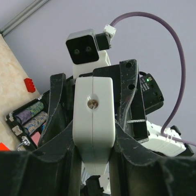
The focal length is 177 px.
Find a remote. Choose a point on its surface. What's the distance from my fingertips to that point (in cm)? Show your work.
Where the fingertips would meet: pixel (94, 121), depth ≈ 14.9 cm
Remote: pixel (94, 110), depth ≈ 9.0 cm
Ahead = object depth − fingertip depth = 9.0 − 14.9 = -5.9 cm
Right of the fingertips ≈ 0.0 cm
Down from the fingertips ≈ -1.3 cm
Straight-line distance = √(ahead² + right² + down²) = √((-5.9)² + 0.0² + (-1.3)²) = 6.0 cm
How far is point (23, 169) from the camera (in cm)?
3.5
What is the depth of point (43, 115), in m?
0.70
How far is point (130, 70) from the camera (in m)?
0.21
